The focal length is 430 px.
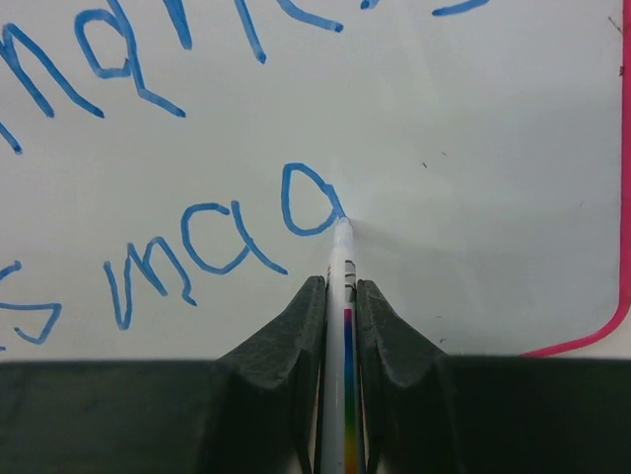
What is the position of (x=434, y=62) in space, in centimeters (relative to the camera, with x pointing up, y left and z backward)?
(6.3, -4.3, -15.1)

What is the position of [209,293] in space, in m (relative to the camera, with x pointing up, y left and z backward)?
(-0.027, 0.050, -0.208)

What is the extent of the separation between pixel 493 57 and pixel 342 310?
106mm

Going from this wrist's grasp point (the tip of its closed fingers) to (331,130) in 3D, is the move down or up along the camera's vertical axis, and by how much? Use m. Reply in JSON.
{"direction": "up", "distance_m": 0.059}

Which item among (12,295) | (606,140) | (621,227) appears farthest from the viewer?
(12,295)

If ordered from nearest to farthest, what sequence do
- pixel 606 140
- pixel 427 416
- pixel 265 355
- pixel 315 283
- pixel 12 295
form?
pixel 427 416 → pixel 265 355 → pixel 315 283 → pixel 606 140 → pixel 12 295

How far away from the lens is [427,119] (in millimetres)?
162

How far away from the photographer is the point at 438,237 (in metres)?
0.189

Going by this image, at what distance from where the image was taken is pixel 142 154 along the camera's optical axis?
174 millimetres

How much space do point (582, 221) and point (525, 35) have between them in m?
0.087

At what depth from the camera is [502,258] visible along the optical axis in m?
0.193

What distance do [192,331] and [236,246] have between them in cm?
5.7

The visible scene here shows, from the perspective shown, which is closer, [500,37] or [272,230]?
[500,37]

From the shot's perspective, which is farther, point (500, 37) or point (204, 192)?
point (204, 192)

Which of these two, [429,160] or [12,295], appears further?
[12,295]

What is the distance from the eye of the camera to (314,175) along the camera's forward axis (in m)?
0.176

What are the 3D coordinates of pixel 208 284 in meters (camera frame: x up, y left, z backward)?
(-0.022, 0.050, -0.206)

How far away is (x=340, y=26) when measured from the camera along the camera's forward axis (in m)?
0.147

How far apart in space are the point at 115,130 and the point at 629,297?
0.250 metres

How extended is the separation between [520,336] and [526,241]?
0.060 meters

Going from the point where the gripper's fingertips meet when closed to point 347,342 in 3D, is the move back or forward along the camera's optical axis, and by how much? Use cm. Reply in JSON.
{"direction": "back", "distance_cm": 3.6}

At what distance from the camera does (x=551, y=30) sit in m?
0.144

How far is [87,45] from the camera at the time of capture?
0.506ft

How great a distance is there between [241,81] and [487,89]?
9.2cm

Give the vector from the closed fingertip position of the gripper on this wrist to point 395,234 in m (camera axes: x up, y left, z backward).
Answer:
(0.019, -0.027, -0.039)

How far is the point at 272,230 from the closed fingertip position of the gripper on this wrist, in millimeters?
53

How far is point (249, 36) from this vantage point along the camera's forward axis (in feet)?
0.492
